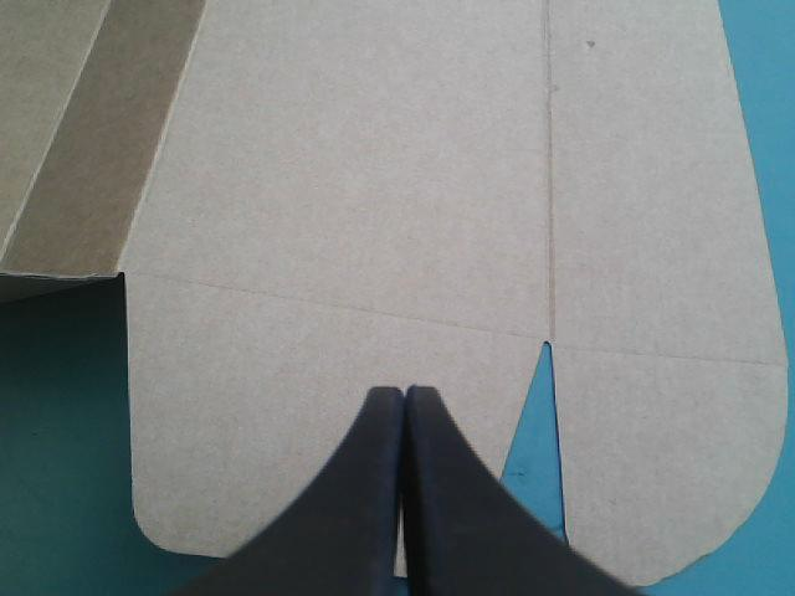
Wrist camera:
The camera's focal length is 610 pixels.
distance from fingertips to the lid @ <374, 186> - 0.202 m
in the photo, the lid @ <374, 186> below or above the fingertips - above
